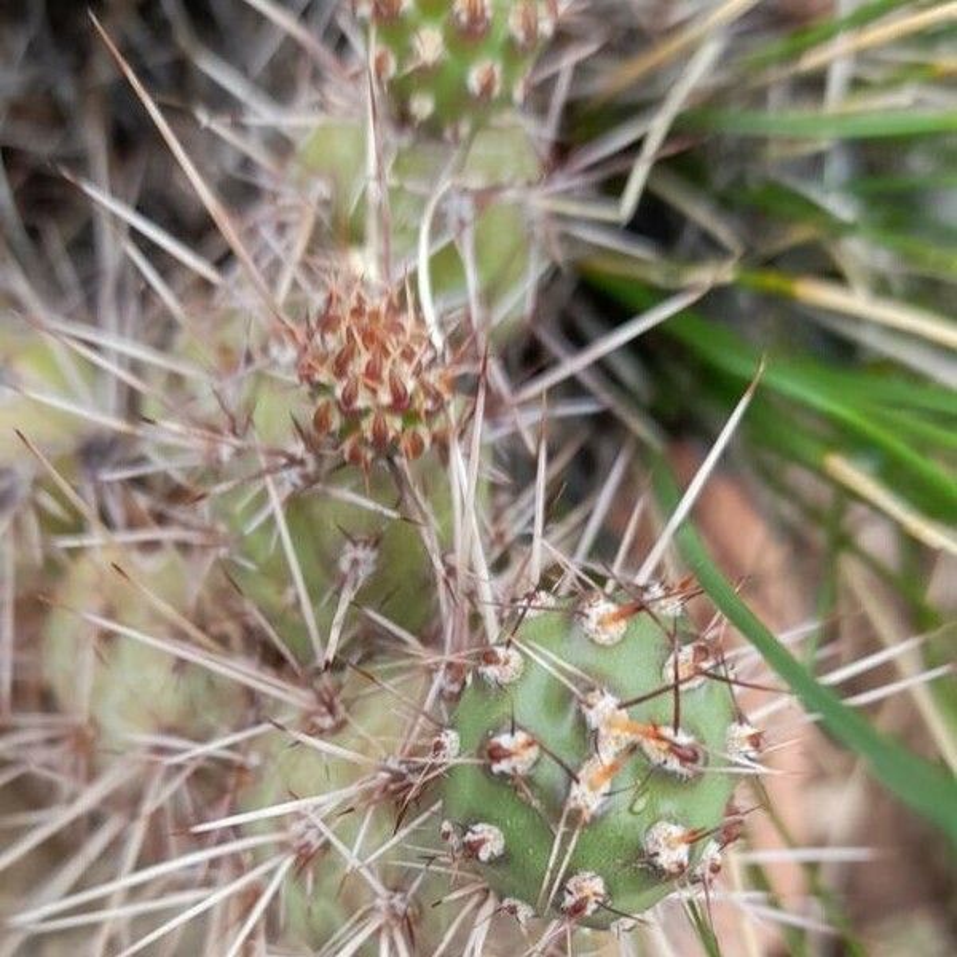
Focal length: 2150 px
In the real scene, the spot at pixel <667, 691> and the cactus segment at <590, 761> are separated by 0.009 meters, point to point.
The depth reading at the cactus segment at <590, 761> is 0.167 meters.
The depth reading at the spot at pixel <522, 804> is 0.171 meters.
